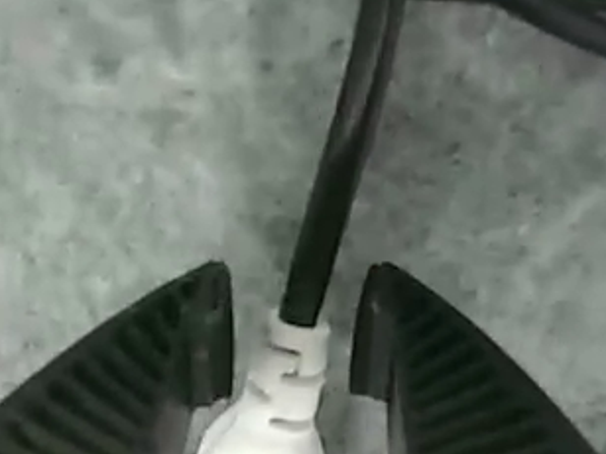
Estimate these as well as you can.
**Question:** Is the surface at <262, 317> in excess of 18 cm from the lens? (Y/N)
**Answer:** N

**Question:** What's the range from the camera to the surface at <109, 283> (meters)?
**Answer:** 0.134 m or so.

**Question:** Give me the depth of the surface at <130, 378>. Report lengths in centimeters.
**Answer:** Roughly 10.6 cm from the viewpoint.

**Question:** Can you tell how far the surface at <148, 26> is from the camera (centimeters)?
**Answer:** Looks like 11.7 cm.

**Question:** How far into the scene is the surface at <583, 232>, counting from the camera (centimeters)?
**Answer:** Its depth is about 13.2 cm.

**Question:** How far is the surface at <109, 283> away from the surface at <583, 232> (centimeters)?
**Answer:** Around 7.0 cm.

